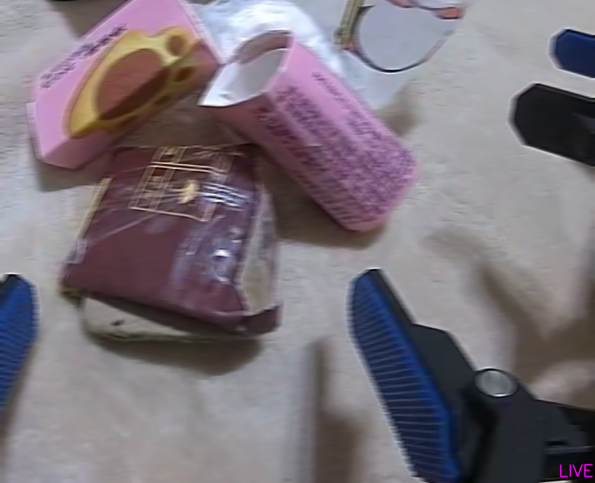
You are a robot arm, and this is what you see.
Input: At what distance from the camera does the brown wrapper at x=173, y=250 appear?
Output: Roughly 12.4 cm from the viewpoint.
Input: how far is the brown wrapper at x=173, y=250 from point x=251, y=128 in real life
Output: roughly 3.8 cm
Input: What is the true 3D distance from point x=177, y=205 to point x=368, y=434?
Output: My estimate is 8.4 cm.
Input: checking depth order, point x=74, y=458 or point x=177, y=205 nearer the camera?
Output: Point x=74, y=458 sits closer.
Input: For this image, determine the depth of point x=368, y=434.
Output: I'd say 13.9 cm.
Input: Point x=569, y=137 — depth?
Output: It's 13.0 cm away.
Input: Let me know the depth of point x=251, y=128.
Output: 13.2 cm from the camera.
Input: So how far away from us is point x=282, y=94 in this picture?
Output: Roughly 12.2 cm.
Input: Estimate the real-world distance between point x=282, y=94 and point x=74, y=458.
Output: Just about 10.2 cm.
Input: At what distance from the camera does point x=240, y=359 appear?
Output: I'd estimate 13.9 cm.
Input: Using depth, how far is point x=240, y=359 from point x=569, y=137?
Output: It's about 11.1 cm.
